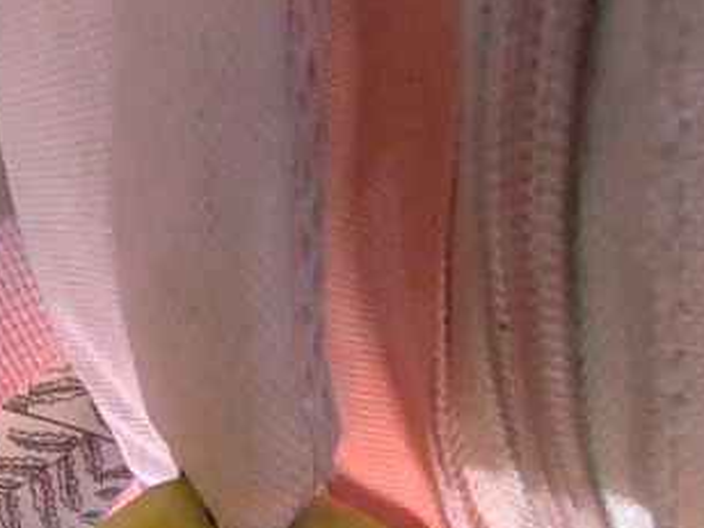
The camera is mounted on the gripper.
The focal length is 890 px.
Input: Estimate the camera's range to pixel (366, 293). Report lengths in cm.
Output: 9.6 centimeters
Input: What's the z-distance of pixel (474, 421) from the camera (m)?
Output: 0.095 meters
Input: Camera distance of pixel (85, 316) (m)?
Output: 0.096 meters
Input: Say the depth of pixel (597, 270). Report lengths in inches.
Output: 3.2 inches
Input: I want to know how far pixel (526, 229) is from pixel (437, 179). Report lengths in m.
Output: 0.010 meters
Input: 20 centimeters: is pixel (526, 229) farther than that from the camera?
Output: No
